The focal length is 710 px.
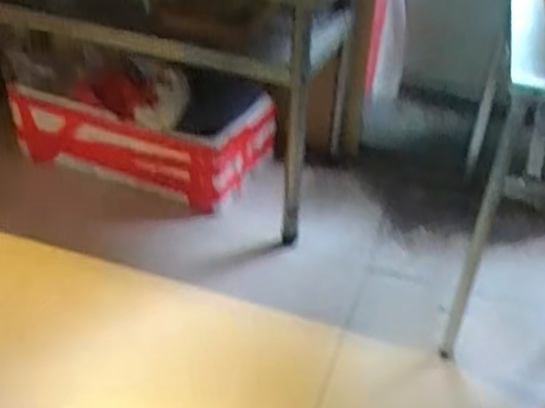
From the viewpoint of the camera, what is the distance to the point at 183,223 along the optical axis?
2.12 meters

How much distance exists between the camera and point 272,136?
2118mm

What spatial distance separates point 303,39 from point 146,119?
473 mm

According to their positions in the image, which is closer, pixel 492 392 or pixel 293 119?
pixel 492 392

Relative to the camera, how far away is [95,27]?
203.5cm

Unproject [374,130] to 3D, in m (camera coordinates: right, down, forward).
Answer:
(0.335, -0.241, 2.326)

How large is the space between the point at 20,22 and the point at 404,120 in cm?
113.8

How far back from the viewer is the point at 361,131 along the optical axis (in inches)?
93.17

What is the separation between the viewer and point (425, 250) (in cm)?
208.4

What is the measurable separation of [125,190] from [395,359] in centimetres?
92.7

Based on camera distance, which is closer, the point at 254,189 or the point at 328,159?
the point at 254,189

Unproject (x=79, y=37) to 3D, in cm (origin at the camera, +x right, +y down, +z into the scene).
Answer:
(-54.0, -46.8, 212.3)

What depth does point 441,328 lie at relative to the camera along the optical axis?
194.2 centimetres

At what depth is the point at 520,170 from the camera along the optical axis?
4.880 feet

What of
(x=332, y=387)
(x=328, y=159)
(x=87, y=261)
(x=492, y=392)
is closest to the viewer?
(x=492, y=392)

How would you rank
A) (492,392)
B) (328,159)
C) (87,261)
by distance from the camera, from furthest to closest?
1. (328,159)
2. (87,261)
3. (492,392)

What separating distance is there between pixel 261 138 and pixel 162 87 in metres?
0.31

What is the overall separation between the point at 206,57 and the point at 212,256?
59.9cm

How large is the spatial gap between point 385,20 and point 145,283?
1.00 metres

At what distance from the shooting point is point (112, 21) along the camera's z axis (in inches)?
77.60

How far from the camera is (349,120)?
236.1 centimetres

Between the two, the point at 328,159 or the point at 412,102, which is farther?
the point at 328,159

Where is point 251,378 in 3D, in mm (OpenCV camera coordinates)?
(-55, 468, 1900)
